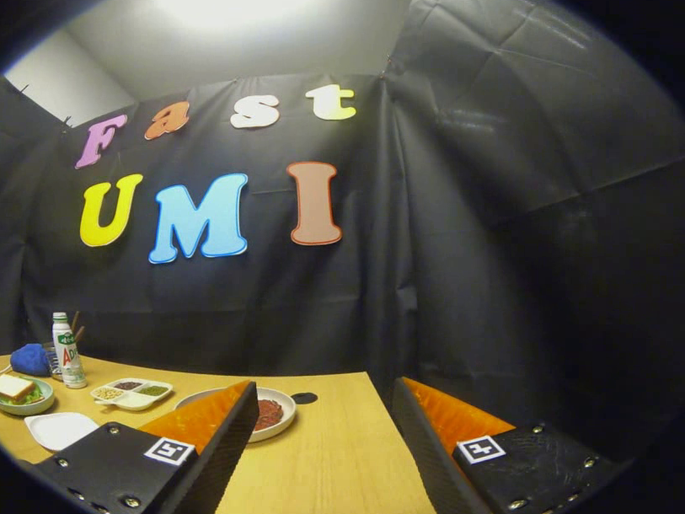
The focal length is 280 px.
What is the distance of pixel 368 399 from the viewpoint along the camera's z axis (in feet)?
1.37

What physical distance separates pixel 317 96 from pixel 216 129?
42.5 centimetres

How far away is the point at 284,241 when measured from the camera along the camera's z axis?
789 mm

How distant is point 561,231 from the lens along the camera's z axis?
1.216ft

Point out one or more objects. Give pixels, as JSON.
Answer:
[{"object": "leafy greens", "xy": [29, 397]}, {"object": "worktop", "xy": [323, 483]}]

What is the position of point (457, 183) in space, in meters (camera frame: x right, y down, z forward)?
(0.299, -0.224, 0.656)

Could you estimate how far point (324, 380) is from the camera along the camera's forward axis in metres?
0.53

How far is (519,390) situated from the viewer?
1.367 ft

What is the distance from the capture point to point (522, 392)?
40.9 centimetres

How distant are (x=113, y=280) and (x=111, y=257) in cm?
9.3

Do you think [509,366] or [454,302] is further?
[454,302]

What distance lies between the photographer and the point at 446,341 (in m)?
0.64

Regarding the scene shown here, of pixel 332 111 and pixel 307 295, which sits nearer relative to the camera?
pixel 307 295

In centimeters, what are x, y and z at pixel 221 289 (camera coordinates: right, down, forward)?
(-35.0, 10.4, 73.8)

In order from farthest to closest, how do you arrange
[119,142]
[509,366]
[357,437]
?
[119,142], [509,366], [357,437]

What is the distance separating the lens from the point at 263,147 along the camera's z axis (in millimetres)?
851

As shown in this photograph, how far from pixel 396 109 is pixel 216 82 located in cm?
83.7

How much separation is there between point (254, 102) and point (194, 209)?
1.890 feet
